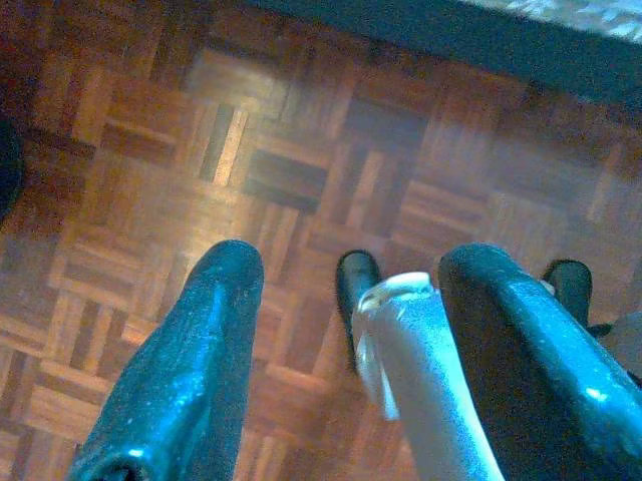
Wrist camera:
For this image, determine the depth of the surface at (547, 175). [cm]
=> Looks like 63.1cm.
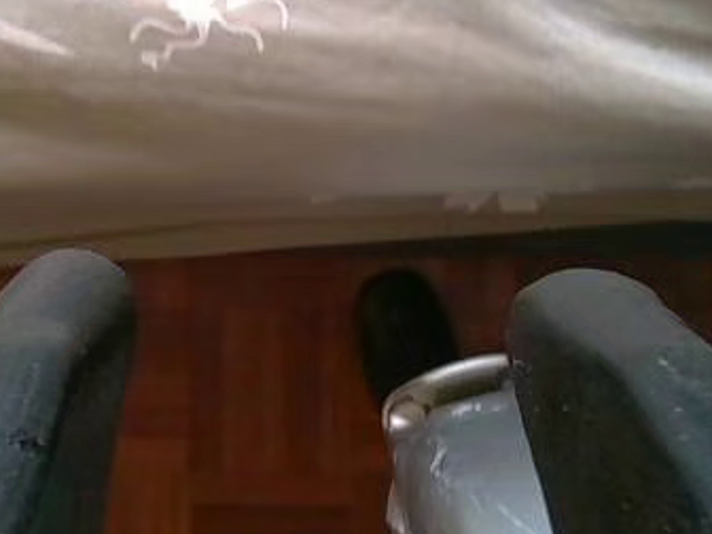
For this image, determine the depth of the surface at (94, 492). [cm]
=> Looks like 7.6cm.
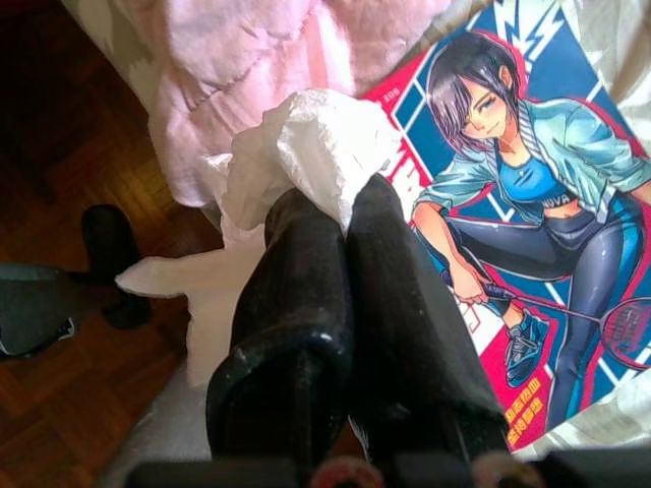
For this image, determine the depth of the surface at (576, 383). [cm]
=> Looks like 23.0cm.
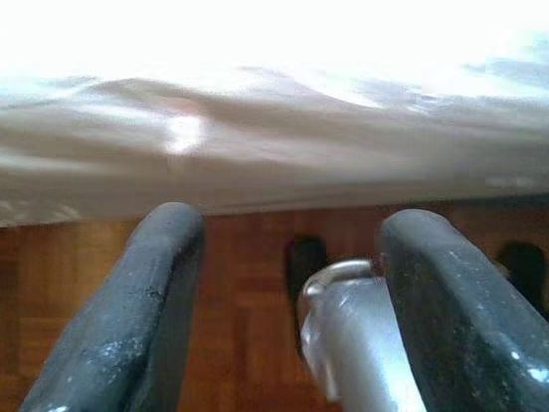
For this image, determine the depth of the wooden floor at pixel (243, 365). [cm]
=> Looks like 71.2cm.
